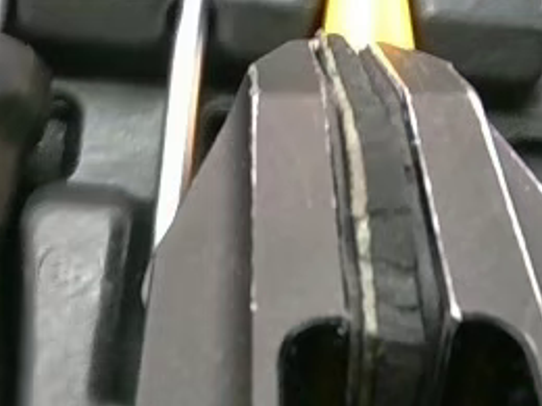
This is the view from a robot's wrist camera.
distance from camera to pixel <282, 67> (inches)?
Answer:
3.1
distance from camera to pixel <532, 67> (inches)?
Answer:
4.6
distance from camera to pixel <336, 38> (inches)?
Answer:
3.5
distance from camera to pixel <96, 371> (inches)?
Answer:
3.8
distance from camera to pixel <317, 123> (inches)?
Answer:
2.7
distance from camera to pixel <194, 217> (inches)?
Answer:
2.6
